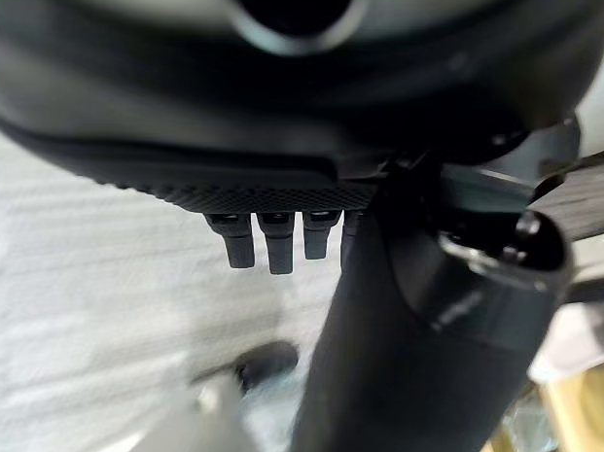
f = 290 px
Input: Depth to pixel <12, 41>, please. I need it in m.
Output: 0.047 m
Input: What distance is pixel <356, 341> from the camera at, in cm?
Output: 7.4 cm
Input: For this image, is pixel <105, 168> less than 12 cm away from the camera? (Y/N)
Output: Y
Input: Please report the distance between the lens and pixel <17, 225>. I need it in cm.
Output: 53.0 cm
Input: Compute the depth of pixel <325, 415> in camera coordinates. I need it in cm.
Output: 8.5 cm
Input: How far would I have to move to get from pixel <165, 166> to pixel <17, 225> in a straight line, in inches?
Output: 25.6 in
